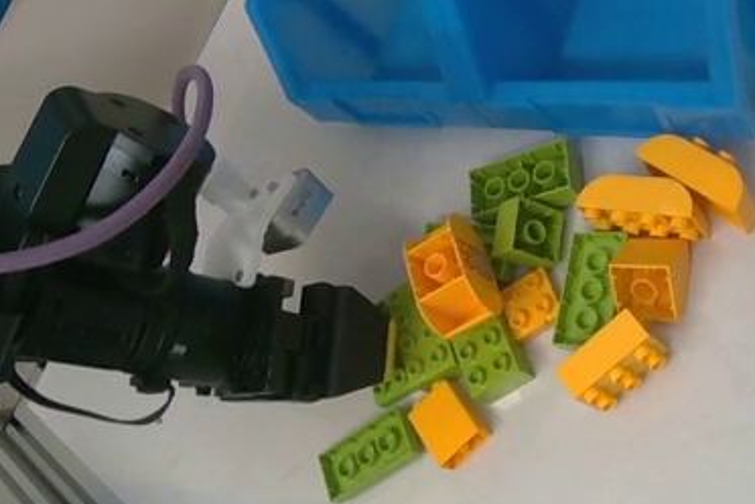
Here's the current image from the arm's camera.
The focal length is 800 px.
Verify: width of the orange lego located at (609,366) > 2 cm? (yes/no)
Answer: yes
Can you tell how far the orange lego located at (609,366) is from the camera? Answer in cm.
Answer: Around 38.0 cm.
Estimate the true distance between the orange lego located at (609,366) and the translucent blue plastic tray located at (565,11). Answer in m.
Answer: Somewhere around 0.234 m.
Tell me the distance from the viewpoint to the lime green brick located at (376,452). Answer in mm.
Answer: Close to 466 mm.
